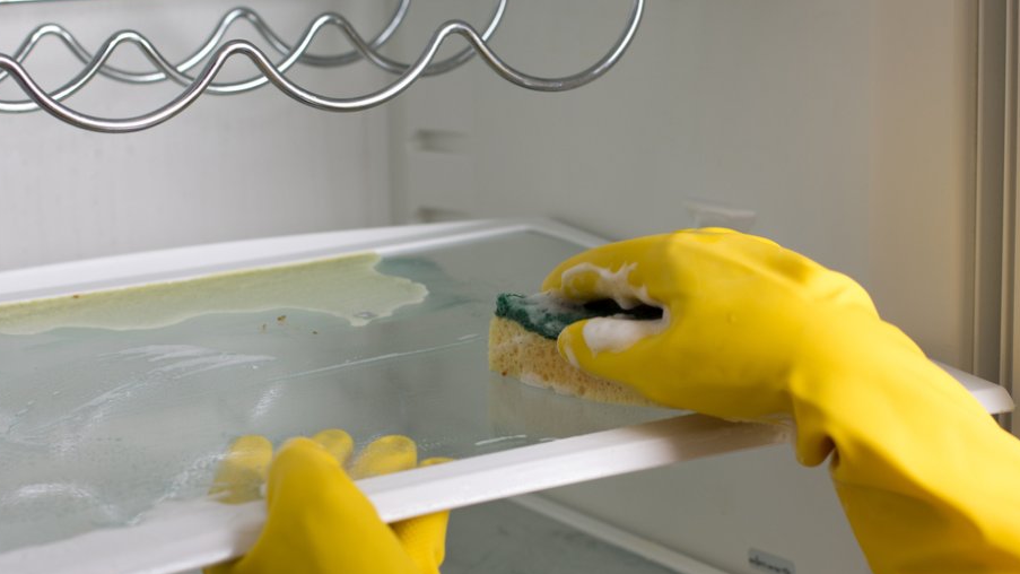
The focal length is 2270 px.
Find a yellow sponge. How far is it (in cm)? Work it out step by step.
Pixel: (543, 350)
Edge pixels: (495, 315), (654, 405)
Span in pixels = sqrt((654 - 495)^2 + (405 - 315)^2) = 183 px
Real span ≈ 7.5 cm
Depth = focal length * real span / span in pixels = 2270 * 7.5 / 183 = 93.0 cm
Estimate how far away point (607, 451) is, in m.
0.840
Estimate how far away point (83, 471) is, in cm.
86.4
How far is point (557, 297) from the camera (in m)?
0.951
